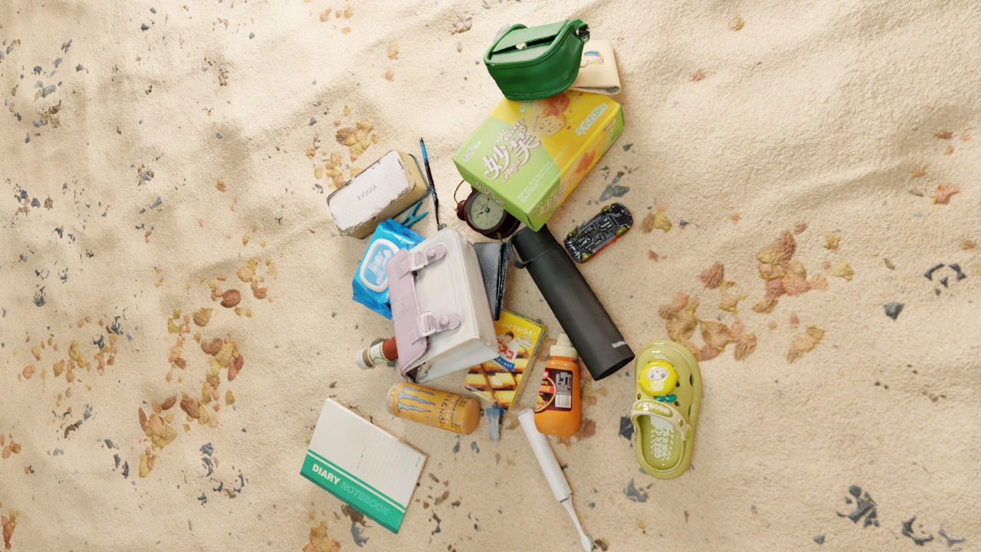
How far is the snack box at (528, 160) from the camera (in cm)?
102.9
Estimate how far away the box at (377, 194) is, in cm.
119.2
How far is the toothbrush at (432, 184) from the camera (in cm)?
117.0
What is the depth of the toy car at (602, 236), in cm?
102.6
